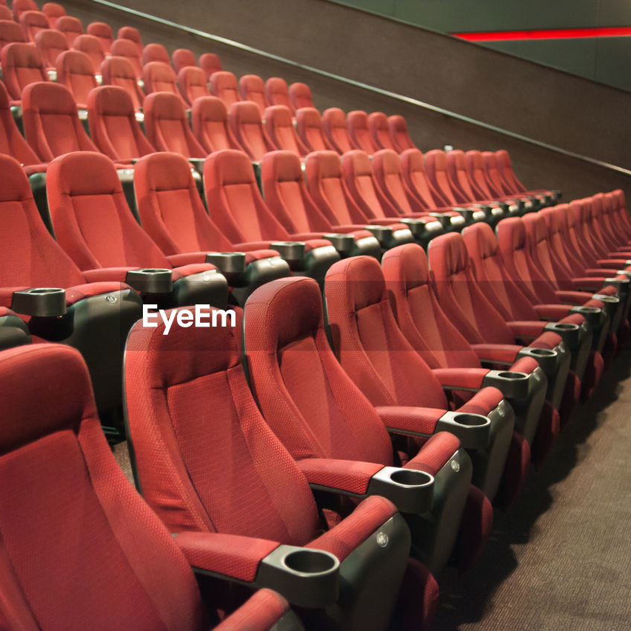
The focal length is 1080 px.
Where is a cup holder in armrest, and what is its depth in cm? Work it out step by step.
Pixel: (301, 575)
Opposite edges: (258, 566), (340, 583)
Apparent size = sqrt((340 - 258)^2 + (583 - 566)^2) = 84 px
Real size ≈ 12.4 cm
Distance from the camera = focal length * real size / apparent size = 1080 * 12.4 / 84 = 159.4 cm
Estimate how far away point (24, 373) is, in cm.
157.9
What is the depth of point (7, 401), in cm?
155.3
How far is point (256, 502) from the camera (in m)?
1.907
